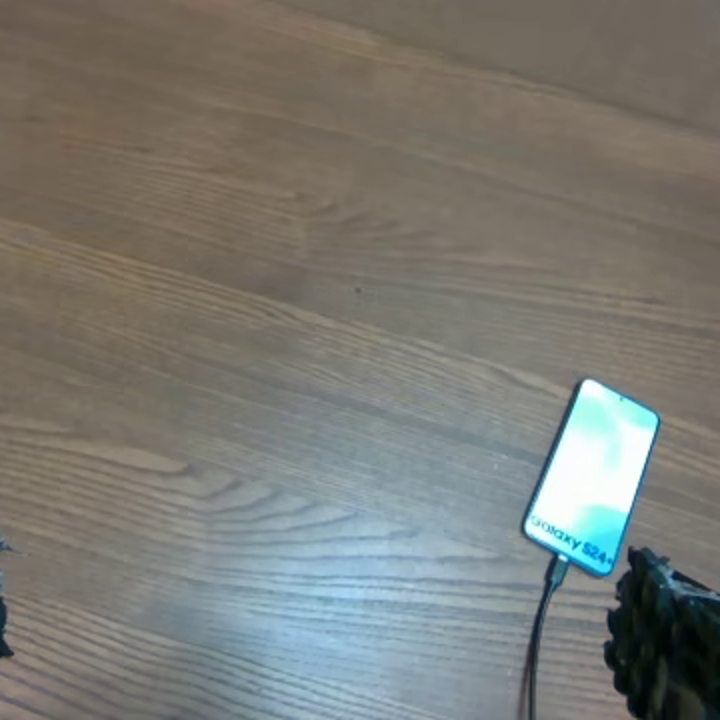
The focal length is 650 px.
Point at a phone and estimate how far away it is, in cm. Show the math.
Pixel: (603, 449)
Endpoints: (549, 460), (635, 493)
Size in pixels = √((635 - 549)² + (493 - 460)²) = 92 px
Real size ≈ 7.6 cm
Distance from the camera = focal length × real size / size in pixels = 650 × 7.6 / 92 = 53.7 cm
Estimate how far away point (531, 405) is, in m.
0.56
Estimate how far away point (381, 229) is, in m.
0.62
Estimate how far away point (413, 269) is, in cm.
60.9
